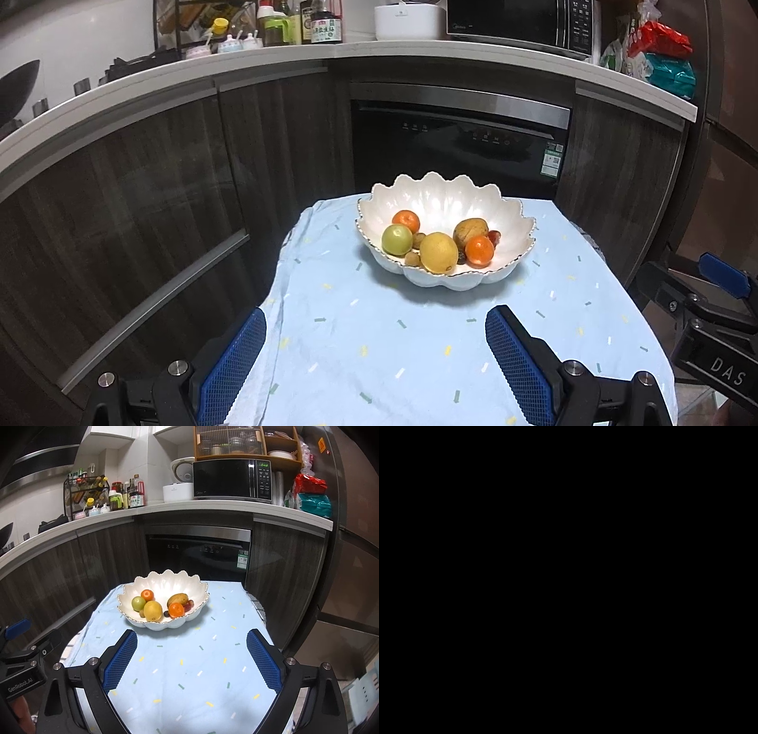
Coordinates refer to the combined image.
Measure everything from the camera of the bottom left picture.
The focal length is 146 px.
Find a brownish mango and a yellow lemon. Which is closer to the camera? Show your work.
Brownish mango: at (178, 599), depth ≈ 44.5 cm
Yellow lemon: at (153, 610), depth ≈ 38.2 cm
Compare the depths: 38.2 < 44.5
Answer: yellow lemon
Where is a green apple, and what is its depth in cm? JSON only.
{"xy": [139, 603], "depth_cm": 42.8}
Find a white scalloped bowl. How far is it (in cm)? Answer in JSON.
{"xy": [166, 582], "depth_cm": 54.7}
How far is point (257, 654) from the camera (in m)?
0.09
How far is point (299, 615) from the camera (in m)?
0.56
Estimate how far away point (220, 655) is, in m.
0.31
